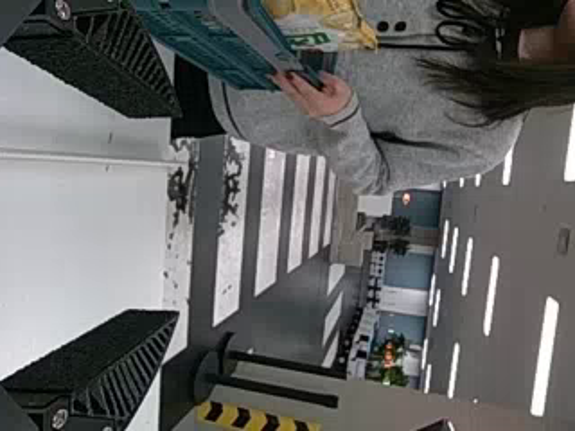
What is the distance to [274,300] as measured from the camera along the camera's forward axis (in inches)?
153.81

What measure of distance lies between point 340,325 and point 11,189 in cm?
919.8

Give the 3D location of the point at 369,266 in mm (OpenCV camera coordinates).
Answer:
(3161, 1971, 14810)

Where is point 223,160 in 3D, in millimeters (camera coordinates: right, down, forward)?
(-402, -351, 2534)

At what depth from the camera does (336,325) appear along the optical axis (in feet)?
27.650

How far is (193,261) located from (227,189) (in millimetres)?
560

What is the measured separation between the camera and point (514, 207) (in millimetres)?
5229

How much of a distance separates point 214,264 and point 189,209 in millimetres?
513

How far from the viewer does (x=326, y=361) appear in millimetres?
7724

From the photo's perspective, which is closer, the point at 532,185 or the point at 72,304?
the point at 72,304

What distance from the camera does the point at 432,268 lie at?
14394 mm

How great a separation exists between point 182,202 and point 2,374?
1.729 m

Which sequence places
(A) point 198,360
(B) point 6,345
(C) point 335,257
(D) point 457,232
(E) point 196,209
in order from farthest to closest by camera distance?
(D) point 457,232 → (C) point 335,257 → (A) point 198,360 → (E) point 196,209 → (B) point 6,345

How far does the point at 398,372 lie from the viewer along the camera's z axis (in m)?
10.393

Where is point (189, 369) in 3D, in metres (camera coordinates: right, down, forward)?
(-0.585, 0.929, 2.397)

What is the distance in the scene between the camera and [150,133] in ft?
2.068

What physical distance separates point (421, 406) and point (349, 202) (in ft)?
16.569

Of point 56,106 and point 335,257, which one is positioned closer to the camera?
point 56,106

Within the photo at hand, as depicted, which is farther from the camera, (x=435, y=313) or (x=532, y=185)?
(x=435, y=313)

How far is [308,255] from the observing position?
199.31 inches

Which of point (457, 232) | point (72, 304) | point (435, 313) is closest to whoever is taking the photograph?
point (72, 304)

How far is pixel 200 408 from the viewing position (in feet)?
8.286

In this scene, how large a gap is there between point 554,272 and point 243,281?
10.032ft
